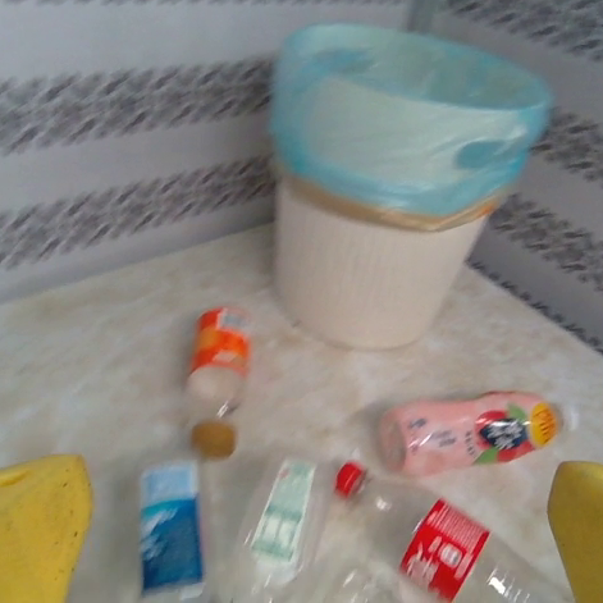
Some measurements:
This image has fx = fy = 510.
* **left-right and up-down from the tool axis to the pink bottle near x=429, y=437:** right by 9.6cm and down by 23.1cm
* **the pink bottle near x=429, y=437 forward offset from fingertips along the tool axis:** 27.6cm
